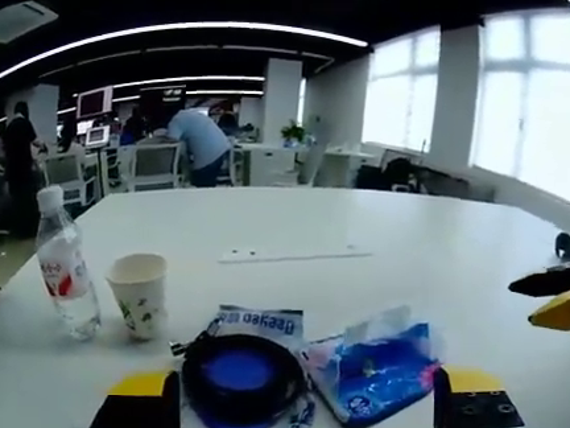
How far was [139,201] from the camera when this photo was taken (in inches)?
32.65

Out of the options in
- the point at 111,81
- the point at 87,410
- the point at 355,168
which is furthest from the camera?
the point at 111,81

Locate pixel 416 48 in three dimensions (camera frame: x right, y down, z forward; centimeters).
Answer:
(172.4, -235.8, 304.6)

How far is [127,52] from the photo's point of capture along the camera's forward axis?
3.951 meters

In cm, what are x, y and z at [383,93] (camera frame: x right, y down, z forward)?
(148.5, -193.4, 389.6)

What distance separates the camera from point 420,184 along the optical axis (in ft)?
8.998

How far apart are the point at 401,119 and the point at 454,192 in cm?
175.2

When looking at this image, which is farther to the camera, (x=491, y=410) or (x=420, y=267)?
(x=420, y=267)

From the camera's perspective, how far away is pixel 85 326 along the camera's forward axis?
24.8 centimetres

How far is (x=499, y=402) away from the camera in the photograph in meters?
0.055

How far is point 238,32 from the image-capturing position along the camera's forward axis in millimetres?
4293

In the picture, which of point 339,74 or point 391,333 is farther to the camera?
point 339,74

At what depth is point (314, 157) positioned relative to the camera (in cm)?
228.4

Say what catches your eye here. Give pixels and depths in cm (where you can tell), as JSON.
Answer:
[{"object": "blue crinkly packet", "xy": [376, 373], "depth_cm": 22.1}, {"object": "water bottle", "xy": [63, 263]}, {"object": "paper cup", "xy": [140, 295], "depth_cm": 24.6}]

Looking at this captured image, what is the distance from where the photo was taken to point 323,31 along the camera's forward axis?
144.31 inches

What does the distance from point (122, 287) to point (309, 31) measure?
4531 millimetres

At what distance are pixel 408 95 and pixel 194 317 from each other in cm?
393.3

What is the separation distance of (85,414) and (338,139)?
17.965ft
